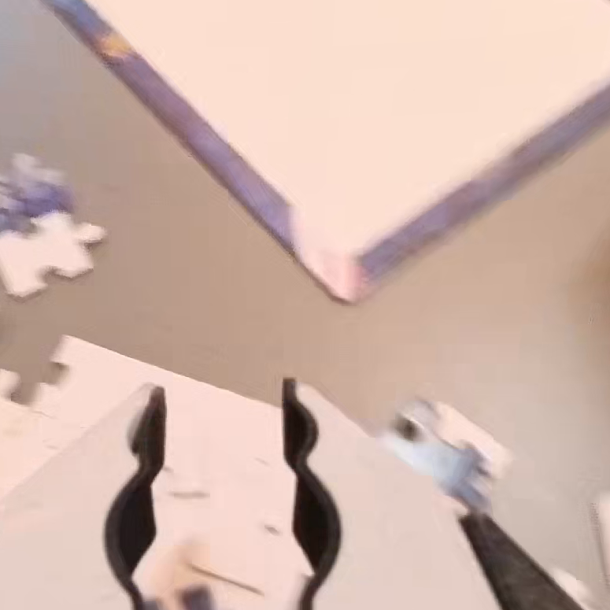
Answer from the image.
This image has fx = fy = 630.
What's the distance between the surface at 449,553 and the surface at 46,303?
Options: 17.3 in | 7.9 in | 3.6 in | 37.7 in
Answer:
7.9 in
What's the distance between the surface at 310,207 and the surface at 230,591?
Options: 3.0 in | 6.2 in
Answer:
6.2 in
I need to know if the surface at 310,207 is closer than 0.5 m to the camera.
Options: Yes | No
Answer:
Yes
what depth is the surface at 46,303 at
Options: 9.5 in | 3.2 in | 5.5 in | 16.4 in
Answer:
9.5 in
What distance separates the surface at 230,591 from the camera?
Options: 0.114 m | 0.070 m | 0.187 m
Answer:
0.187 m
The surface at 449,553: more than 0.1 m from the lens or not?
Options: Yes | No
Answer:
No
